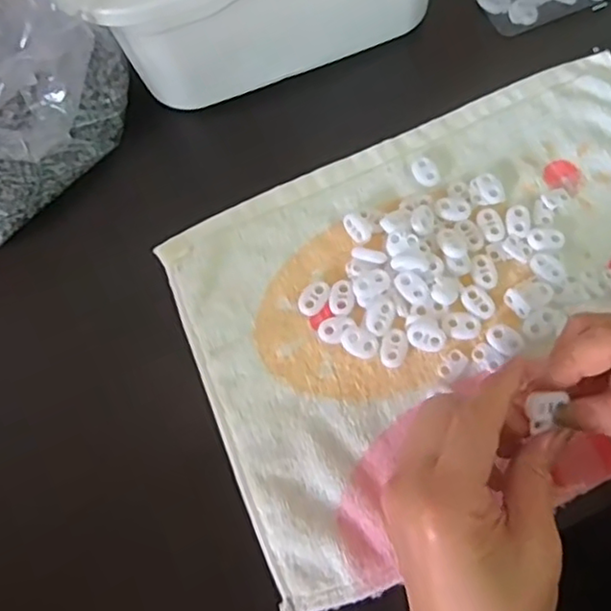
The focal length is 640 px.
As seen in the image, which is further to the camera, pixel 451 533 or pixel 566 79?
pixel 566 79

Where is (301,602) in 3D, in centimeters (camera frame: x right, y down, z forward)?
(-0.1, 14.5, 33.4)

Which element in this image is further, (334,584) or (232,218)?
(232,218)

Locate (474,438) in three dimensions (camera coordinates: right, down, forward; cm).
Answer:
(7.1, 5.5, 26.8)

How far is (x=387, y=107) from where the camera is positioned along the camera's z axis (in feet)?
1.711

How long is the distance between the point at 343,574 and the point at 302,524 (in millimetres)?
32

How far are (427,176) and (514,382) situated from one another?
0.163 meters

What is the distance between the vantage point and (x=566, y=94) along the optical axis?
0.409m

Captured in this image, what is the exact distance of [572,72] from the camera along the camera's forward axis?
41.4cm

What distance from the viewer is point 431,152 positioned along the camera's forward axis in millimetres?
407

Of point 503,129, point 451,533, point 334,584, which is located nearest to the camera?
point 451,533

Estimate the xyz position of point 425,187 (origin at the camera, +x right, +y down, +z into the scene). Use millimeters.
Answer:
(77, -75, 395)

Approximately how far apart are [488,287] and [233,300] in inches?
5.97

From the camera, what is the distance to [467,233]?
38.1cm

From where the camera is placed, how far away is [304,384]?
1.204 feet

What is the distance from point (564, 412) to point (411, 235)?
132 millimetres

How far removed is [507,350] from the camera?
35.5 centimetres

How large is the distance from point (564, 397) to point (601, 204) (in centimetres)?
15.2

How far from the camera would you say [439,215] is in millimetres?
382

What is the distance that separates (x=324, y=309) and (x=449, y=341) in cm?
7.5

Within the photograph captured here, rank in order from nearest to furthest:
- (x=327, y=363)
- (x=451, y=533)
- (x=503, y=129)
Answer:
(x=451, y=533) → (x=327, y=363) → (x=503, y=129)

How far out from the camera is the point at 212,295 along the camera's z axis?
390mm

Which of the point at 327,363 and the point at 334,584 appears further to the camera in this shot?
the point at 327,363
